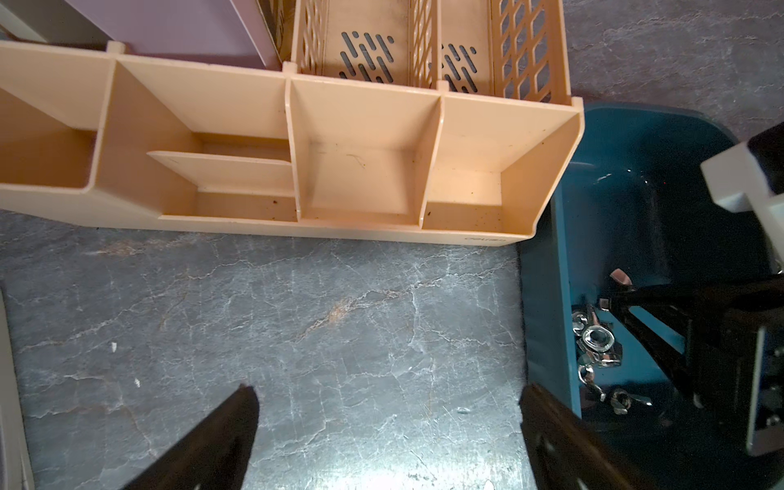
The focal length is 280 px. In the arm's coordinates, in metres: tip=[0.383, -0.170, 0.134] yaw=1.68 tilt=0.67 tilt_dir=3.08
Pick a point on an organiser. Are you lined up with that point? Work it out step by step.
Organiser: at (178, 141)
Going straight down, the gripper lands at: (368, 342)
Error right in the picture ~ -0.124 m
Error up in the picture ~ 0.124 m
Picture right, in the arm's axes = (cos(yaw), sin(yaw)) = (cos(1.68), sin(1.68)) = (-0.109, 0.994)
Picture up, in the arm's axes = (-sin(yaw), cos(yaw)) = (-0.994, -0.109)
Move = error right * picture right + error up * picture up = -0.124 * (-0.109, 0.994) + 0.124 * (-0.994, -0.109) = (-0.110, -0.137) m
New position = tip + move = (0.383, -0.170) + (-0.110, -0.137) = (0.273, -0.307) m
Distance to move = sqrt((-0.110)**2 + (-0.137)**2) = 0.176 m
Lined up (within 0.02 m)? 0.176 >= 0.02, so no
